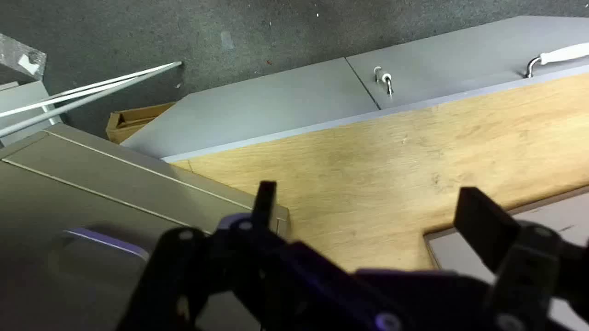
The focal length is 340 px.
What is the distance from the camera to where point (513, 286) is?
0.266ft

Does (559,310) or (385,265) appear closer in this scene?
(559,310)

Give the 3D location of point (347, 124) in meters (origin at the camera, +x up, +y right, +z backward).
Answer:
(0.065, 0.078, -0.516)

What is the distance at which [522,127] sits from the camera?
0.510 metres

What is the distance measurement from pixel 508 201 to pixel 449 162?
131mm

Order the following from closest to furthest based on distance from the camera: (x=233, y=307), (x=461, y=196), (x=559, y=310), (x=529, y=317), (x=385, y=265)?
1. (x=529, y=317)
2. (x=461, y=196)
3. (x=233, y=307)
4. (x=559, y=310)
5. (x=385, y=265)

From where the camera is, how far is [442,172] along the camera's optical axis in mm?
541

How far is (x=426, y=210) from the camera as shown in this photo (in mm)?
572

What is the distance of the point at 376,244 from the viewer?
0.605m

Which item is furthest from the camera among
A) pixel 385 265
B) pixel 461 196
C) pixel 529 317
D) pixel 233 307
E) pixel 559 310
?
pixel 385 265

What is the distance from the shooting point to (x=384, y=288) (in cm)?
9.0

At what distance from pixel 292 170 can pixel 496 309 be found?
1.594ft

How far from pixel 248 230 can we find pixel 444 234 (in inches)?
21.13

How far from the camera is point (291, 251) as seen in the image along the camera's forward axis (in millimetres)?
96

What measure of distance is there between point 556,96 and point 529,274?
0.531 metres

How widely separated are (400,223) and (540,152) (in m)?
0.242

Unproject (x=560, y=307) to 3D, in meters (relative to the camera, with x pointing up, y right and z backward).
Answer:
(-0.193, 0.362, -0.464)

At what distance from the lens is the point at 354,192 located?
22.22 inches

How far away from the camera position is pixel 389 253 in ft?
2.008

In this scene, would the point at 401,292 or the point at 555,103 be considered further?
the point at 555,103

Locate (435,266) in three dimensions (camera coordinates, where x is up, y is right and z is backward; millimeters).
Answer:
(-167, 233, -566)

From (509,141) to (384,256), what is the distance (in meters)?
0.278
